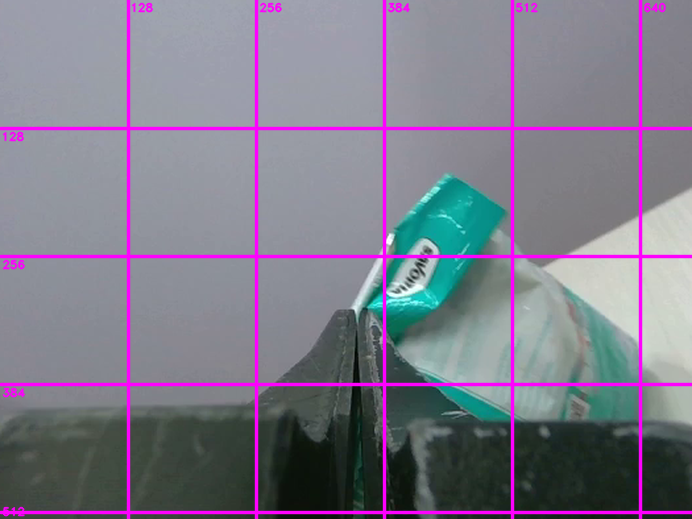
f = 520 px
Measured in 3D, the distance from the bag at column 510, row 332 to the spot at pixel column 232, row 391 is 542 millimeters.
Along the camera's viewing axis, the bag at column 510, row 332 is 173 millimeters out.
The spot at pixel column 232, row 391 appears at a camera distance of 657 millimeters.
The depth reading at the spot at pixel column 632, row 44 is 442 millimeters.
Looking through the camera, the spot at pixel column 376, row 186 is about 506 millimeters away.
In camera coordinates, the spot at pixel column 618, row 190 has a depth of 492 millimeters.
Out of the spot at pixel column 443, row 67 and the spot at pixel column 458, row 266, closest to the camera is the spot at pixel column 458, row 266.
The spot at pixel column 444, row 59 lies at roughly 453 millimeters from the camera.
